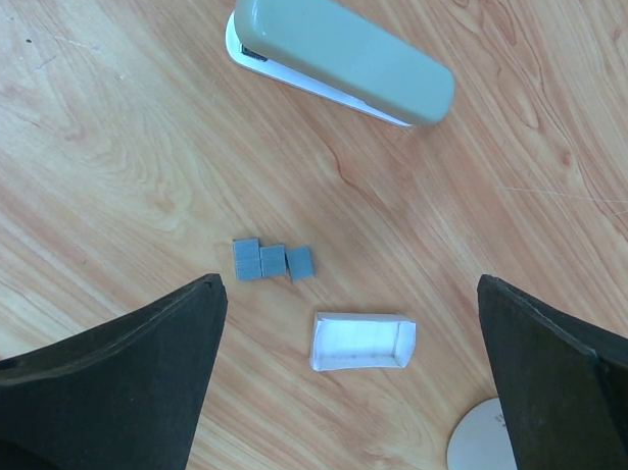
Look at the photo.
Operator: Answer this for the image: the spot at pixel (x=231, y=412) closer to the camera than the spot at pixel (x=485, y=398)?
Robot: Yes.
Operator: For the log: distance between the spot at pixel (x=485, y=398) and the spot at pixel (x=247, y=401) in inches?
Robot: 6.3
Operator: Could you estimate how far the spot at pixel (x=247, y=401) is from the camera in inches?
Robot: 9.8
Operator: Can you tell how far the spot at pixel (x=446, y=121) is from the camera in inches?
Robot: 9.6
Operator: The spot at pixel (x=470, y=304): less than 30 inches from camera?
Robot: Yes.
